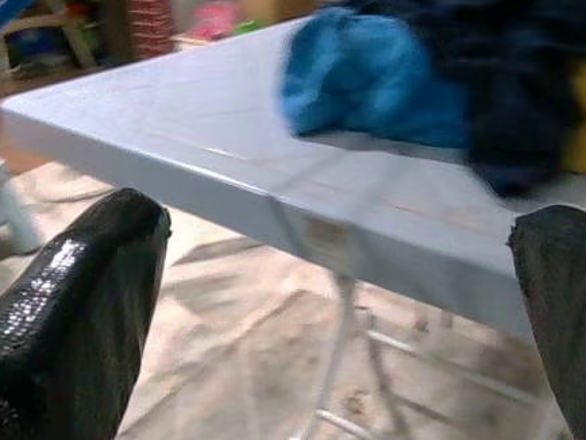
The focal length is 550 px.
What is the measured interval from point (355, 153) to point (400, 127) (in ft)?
0.138

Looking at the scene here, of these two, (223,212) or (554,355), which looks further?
(223,212)

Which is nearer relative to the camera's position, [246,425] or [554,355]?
[554,355]

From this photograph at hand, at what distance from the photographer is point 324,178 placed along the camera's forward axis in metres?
0.360

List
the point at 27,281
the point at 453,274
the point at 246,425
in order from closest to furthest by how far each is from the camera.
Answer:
the point at 27,281 < the point at 453,274 < the point at 246,425

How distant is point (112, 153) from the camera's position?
430 millimetres

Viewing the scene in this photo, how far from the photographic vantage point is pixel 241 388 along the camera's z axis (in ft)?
3.667

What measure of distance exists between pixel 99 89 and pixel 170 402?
0.747 meters

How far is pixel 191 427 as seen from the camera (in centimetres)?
104.2

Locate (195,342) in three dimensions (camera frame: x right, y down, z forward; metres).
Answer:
(-0.218, 0.271, 1.233)

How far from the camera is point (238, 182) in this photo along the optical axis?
365mm

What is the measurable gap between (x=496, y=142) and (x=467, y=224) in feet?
0.293

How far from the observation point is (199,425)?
3.425 feet

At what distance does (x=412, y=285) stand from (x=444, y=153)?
122mm

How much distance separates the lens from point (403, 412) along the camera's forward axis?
1.056 metres

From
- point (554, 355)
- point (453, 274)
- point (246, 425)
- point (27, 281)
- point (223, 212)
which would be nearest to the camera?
point (27, 281)

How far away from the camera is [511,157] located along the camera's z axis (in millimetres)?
366

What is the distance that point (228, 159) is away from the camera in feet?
1.273

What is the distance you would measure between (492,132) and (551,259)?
302mm

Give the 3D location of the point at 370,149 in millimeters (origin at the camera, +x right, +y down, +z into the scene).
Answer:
(56, -51, 400)

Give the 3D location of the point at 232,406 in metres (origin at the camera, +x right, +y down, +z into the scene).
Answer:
(-0.117, 0.363, 1.079)

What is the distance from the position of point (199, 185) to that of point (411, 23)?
7.79 inches

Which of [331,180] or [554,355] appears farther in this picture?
[331,180]
